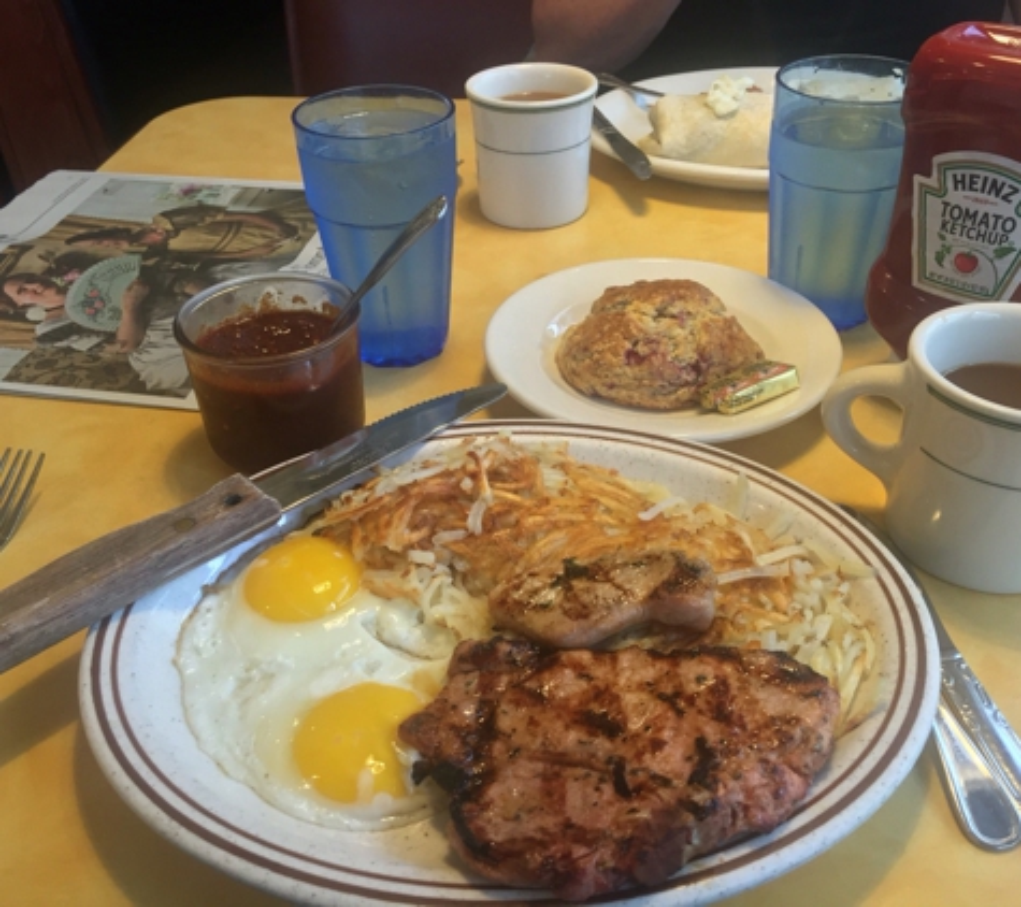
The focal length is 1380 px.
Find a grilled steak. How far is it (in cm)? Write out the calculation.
Location: (615, 759)
Opposite edges: (418, 776), (830, 738)
Apparent span = sqrt((830 - 418)**2 + (776 - 738)**2) = 414 px
Real span ~ 12.9 cm
Depth = focal length * real span / apparent span = 1380 * 12.9 / 414 = 43.0 cm
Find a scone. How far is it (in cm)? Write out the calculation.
Location: (654, 344)
Opposite edges: (557, 357), (746, 334)
Apparent span = sqrt((746 - 557)**2 + (357 - 334)**2) = 190 px
Real span ~ 8.4 cm
Depth = focal length * real span / apparent span = 1380 * 8.4 / 190 = 61.0 cm
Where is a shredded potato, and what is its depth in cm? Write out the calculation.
Location: (592, 516)
Opposite edges: (338, 499), (867, 628)
Apparent span = sqrt((867 - 338)**2 + (628 - 499)**2) = 545 px
Real span ~ 20.6 cm
Depth = focal length * real span / apparent span = 1380 * 20.6 / 545 = 52.2 cm
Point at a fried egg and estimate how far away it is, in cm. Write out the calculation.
Location: (308, 686)
Opposite edges: (246, 566), (379, 828)
Apparent span = sqrt((379 - 246)**2 + (828 - 566)**2) = 294 px
Real span ~ 10.1 cm
Depth = focal length * real span / apparent span = 1380 * 10.1 / 294 = 47.4 cm
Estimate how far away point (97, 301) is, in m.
0.701
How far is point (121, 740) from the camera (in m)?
0.438
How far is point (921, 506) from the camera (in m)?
0.516
